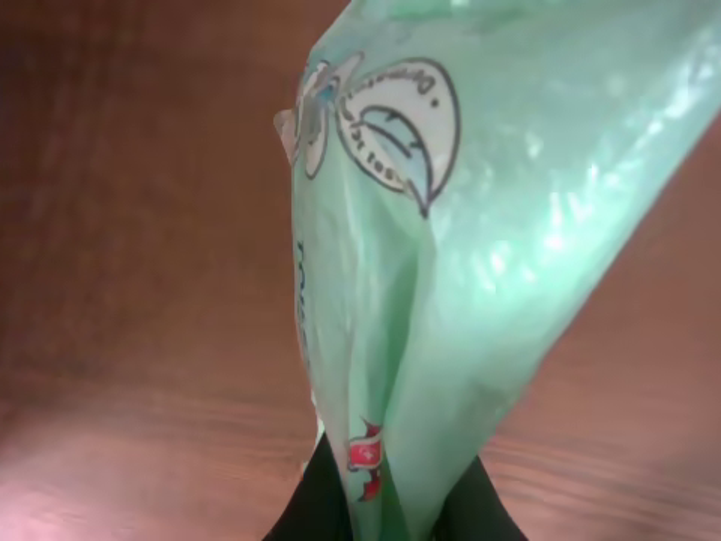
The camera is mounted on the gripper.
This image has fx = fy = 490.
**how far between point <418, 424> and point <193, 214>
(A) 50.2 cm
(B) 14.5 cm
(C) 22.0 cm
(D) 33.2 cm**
D

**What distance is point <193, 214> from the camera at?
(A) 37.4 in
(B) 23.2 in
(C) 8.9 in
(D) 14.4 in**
D

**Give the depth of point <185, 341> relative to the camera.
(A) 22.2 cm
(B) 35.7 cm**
B

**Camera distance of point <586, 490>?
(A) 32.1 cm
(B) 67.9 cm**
A

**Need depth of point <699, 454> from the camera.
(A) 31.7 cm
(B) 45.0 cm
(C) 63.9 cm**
A

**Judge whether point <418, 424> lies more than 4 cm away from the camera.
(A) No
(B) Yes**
B

